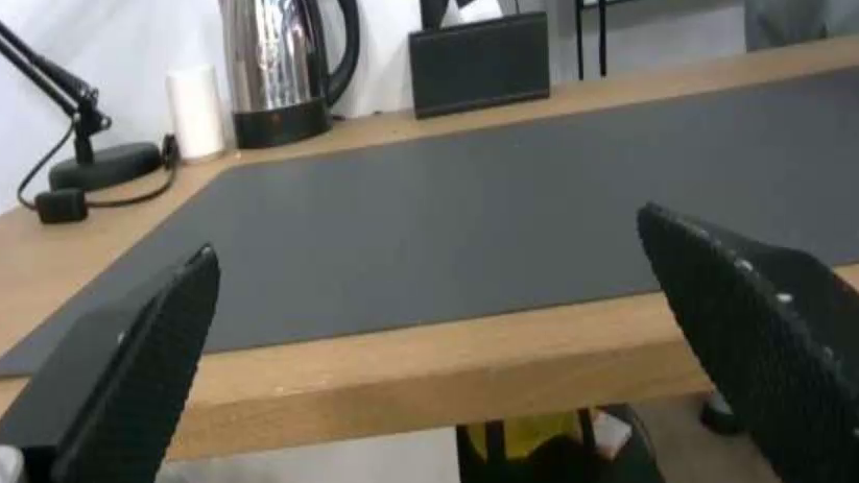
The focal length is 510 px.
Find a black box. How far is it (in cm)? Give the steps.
Pixel: (482, 65)
Opposite edges: (411, 76), (548, 53)
Size in the image = √((548 − 411)² + (76 − 53)²) = 139 px
Actual size ≈ 20.0 cm
Distance = focal length × actual size ÷ size in the image = 510 × 20.0 ÷ 139 = 73.4 cm
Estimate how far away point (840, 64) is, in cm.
62.5
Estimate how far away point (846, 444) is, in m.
0.066
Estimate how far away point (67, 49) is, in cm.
87.4
